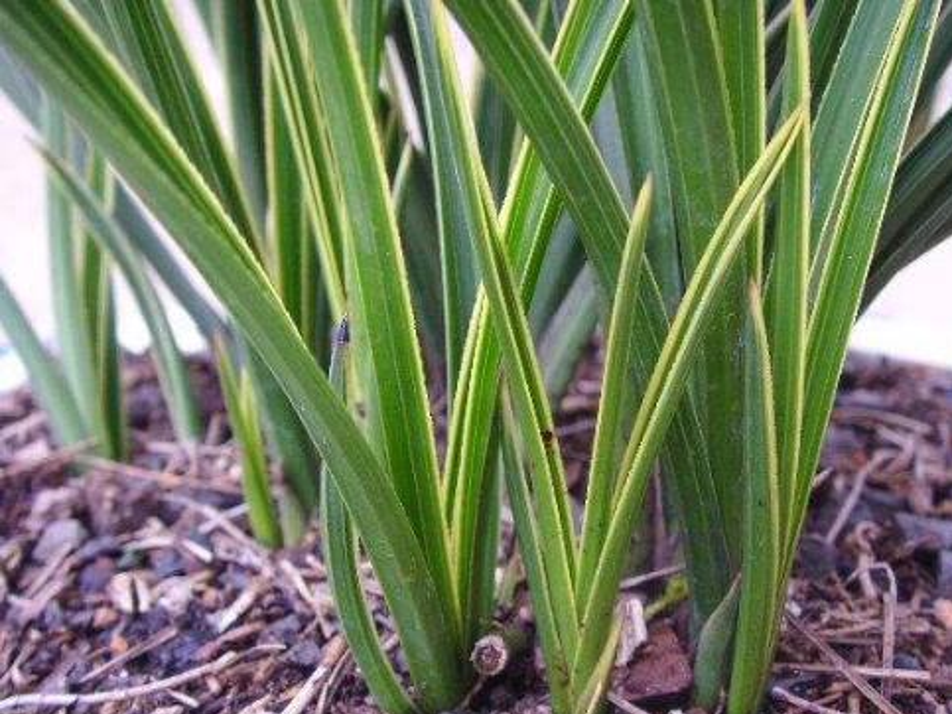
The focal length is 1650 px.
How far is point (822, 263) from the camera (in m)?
0.30
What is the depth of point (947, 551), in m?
0.39
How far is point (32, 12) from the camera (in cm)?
24.3
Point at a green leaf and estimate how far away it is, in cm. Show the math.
Pixel: (675, 385)
Endpoints: (572, 673), (797, 113)
Apparent span = √((797 − 572)² + (673 − 113)²) = 604 px
True span ≈ 10.2 cm
Depth = focal length × true span ÷ apparent span = 1650 × 10.2 ÷ 604 = 27.9 cm
